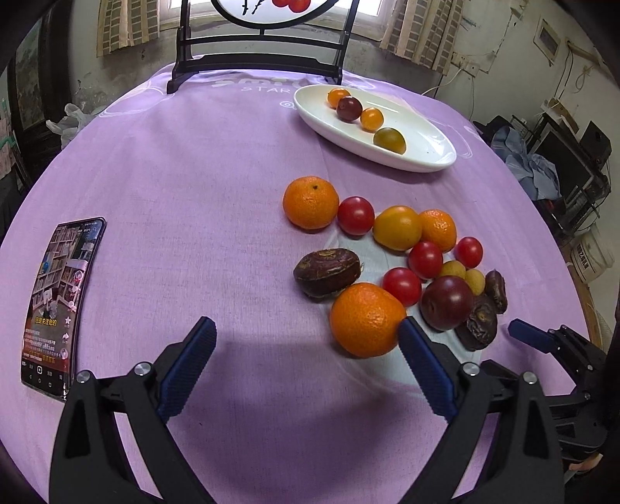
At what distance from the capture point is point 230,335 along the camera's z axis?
0.441 ft

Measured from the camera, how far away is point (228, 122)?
266mm

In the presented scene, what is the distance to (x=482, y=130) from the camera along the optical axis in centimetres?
88.9

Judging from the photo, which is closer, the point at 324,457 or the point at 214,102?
the point at 324,457

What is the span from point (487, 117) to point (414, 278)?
1.52 metres

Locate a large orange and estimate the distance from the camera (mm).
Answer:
[366, 320], 118 mm

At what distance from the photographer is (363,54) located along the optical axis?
77.8 centimetres

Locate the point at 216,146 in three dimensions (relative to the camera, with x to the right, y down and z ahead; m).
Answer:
(-0.100, -0.121, 0.232)

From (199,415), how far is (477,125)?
152.7 cm

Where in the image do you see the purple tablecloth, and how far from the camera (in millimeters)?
[194, 194], 189 millimeters

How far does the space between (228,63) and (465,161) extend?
0.51 meters

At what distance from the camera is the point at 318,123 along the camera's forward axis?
0.23 meters

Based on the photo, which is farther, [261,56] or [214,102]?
[261,56]

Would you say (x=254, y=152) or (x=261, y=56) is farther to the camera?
(x=261, y=56)

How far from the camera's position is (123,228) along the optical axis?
0.16 meters

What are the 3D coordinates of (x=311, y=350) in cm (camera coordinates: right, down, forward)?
(0.3, 5.8, 13.7)

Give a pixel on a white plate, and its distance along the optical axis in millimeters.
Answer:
[422, 153], 304 millimeters

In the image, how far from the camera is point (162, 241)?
0.16 metres

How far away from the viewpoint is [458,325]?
0.461 feet

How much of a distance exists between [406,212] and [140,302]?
0.21 meters

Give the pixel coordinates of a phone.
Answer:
(58, 306)
